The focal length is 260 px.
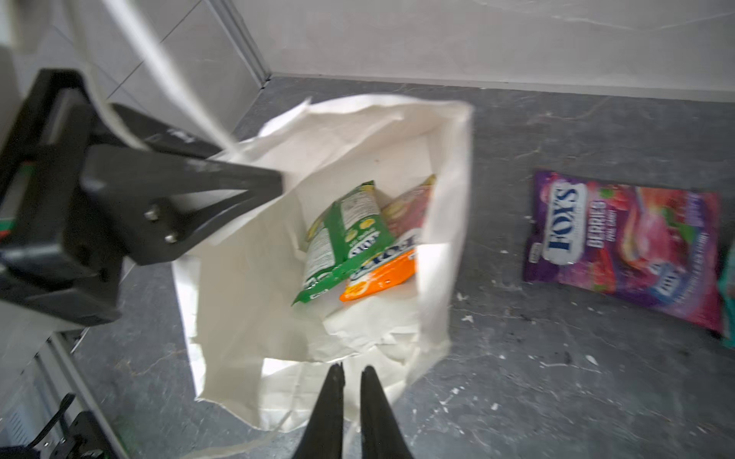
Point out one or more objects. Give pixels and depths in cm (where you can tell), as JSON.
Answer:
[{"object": "orange packet", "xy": [382, 278], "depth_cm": 25.4}, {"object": "green packet", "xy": [345, 234], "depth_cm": 28.9}, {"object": "reddish packet", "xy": [410, 207]}, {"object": "paper bag", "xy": [246, 286]}, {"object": "purple packet", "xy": [620, 242], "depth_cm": 25.5}]

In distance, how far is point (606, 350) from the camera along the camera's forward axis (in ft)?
0.816

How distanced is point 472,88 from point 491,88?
0.097ft

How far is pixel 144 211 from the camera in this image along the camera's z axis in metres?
0.114

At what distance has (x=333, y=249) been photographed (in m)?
0.290

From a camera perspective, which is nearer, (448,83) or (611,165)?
(611,165)

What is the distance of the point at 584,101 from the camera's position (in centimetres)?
36.6

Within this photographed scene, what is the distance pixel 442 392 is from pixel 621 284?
20.0 centimetres

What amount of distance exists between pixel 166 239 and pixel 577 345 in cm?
36.0

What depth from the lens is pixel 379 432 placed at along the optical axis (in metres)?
0.062

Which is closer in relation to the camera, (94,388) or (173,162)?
(173,162)

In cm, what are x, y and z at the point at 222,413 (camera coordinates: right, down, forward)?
(-17.1, 22.7, 33.9)

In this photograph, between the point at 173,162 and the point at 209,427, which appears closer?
the point at 173,162

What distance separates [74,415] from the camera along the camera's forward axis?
1.332 feet

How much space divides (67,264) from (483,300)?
0.336m

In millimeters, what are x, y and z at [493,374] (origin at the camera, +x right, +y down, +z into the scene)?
(147, 141, 267)

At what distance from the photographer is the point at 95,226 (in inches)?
4.09

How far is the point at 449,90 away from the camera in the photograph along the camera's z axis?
1.486ft
